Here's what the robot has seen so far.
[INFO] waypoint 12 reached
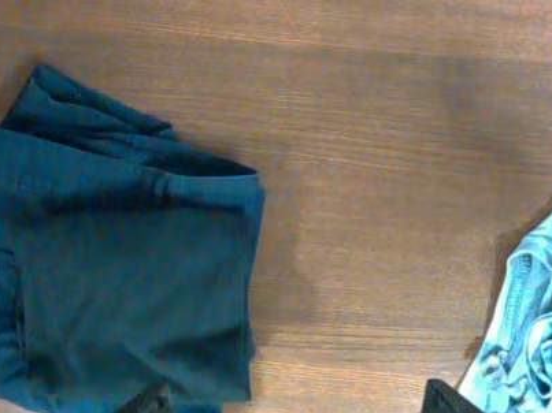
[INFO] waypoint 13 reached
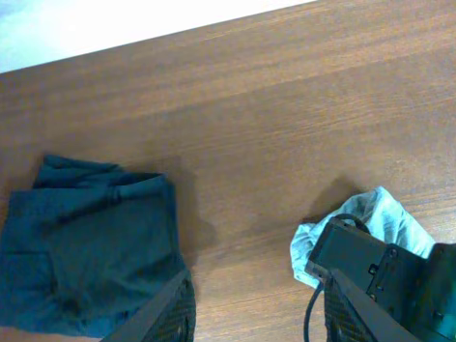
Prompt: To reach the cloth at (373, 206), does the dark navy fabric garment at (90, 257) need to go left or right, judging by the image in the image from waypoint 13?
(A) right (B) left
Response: (A) right

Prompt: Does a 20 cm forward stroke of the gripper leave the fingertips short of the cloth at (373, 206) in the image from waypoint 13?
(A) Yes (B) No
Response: (A) Yes

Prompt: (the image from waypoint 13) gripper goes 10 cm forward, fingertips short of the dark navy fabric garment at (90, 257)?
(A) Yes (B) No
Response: (A) Yes

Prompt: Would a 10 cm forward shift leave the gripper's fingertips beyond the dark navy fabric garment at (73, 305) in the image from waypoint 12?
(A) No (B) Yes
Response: (A) No

